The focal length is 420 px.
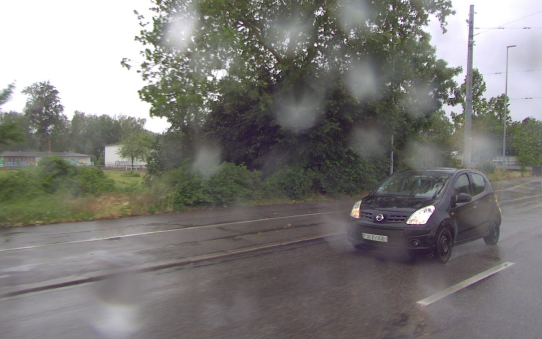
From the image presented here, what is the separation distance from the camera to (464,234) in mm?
7205

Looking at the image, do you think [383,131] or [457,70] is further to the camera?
[457,70]

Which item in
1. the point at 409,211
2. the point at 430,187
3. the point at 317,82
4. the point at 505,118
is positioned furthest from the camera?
the point at 505,118

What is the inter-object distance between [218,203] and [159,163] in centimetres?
663

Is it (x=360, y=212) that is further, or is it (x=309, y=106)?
(x=309, y=106)

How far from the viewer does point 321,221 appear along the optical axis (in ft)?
34.8

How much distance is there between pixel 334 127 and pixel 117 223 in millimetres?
9199

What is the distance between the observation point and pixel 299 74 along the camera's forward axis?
15799 millimetres

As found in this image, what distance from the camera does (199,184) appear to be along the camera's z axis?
39.3 ft

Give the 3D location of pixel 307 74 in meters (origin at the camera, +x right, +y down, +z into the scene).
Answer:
(1.31, -3.32, 15.33)

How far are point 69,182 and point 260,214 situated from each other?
19.0 ft

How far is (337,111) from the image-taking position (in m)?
15.9

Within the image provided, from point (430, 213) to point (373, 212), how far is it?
84cm

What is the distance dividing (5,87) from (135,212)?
159 inches

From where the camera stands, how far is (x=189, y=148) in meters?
18.8

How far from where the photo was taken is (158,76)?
38.0 ft

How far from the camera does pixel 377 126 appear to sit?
1762 centimetres

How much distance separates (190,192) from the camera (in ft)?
38.5

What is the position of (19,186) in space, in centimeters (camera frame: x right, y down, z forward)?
(-657, 42, 1035)

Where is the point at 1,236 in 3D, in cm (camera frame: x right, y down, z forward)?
(-531, 128, 781)

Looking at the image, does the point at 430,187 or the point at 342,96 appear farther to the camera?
the point at 342,96

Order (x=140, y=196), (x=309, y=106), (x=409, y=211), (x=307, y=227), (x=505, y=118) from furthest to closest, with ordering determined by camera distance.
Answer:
(x=505, y=118) → (x=309, y=106) → (x=140, y=196) → (x=307, y=227) → (x=409, y=211)

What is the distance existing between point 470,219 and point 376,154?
11250mm
